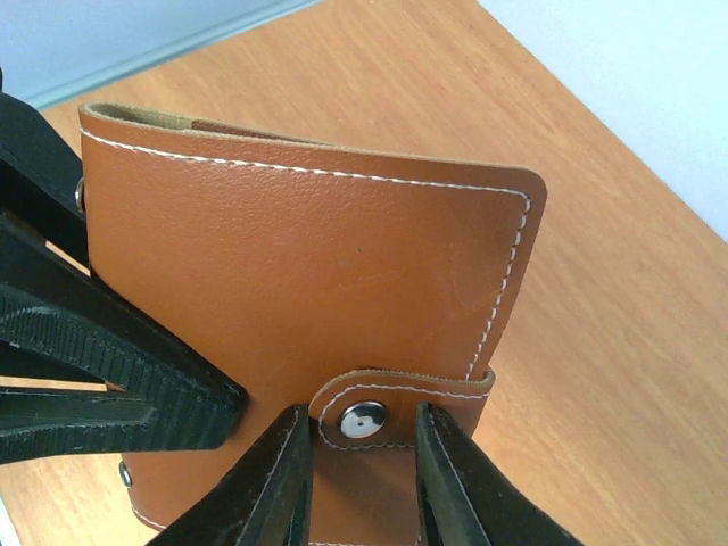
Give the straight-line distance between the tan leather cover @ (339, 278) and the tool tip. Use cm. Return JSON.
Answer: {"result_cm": 3.7}
